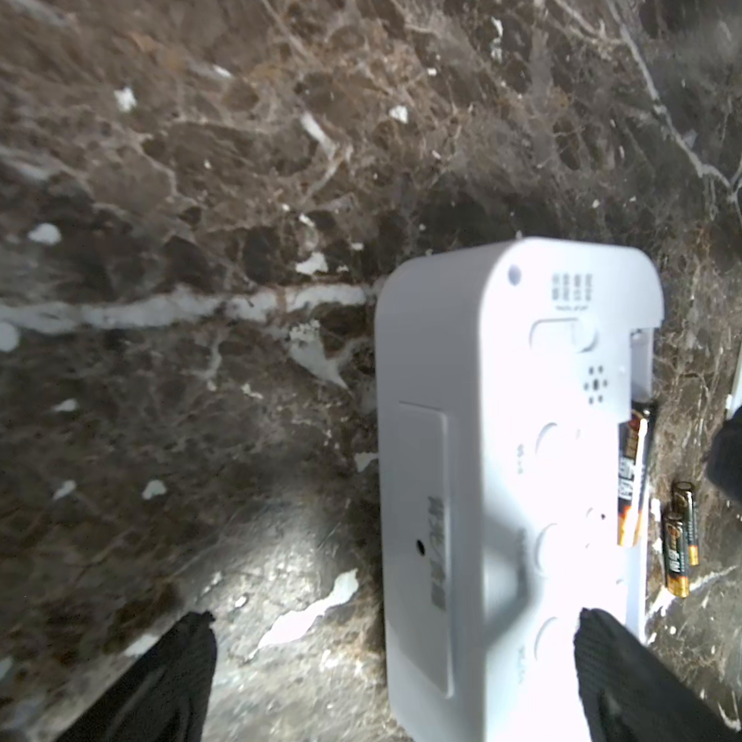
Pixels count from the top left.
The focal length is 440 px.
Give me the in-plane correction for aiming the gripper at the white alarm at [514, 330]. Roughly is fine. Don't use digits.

right three centimetres, up five centimetres

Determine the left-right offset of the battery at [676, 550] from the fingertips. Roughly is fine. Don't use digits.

right fifteen centimetres

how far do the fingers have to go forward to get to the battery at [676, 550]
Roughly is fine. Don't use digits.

eleven centimetres

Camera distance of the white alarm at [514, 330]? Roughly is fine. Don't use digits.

nine centimetres

